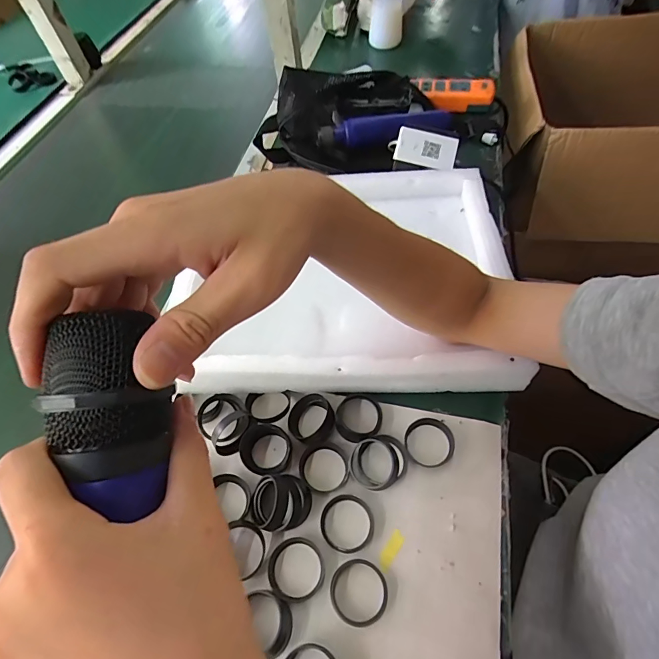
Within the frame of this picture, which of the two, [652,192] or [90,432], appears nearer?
[90,432]

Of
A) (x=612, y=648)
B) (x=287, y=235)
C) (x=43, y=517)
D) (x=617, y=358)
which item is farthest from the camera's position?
(x=612, y=648)

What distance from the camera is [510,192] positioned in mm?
724

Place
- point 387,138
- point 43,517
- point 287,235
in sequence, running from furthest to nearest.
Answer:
point 387,138, point 287,235, point 43,517

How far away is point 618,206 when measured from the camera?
63.9cm

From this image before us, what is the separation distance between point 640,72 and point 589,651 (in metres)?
1.12

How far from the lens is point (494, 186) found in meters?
0.55

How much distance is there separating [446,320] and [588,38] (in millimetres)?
874

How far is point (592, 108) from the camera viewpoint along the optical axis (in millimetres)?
1038

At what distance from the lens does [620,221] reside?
0.65 meters

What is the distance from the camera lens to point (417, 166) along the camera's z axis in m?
0.53

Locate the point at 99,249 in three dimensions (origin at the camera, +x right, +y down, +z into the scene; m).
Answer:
(-0.085, -0.030, 0.149)

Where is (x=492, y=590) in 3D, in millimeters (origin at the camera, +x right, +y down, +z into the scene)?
(125, 200, 310)

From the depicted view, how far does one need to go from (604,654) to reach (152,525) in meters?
0.38

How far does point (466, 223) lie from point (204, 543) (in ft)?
1.51

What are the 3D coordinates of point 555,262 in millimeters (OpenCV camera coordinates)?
(439, -130, 785)

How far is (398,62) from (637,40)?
47.7cm

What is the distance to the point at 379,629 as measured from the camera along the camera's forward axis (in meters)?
0.30

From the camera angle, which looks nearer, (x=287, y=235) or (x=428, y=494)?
(x=287, y=235)

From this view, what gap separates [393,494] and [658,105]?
3.951 ft

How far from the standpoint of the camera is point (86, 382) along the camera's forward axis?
0.14 m

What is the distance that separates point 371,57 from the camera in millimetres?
849

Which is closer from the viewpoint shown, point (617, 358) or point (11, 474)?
point (11, 474)
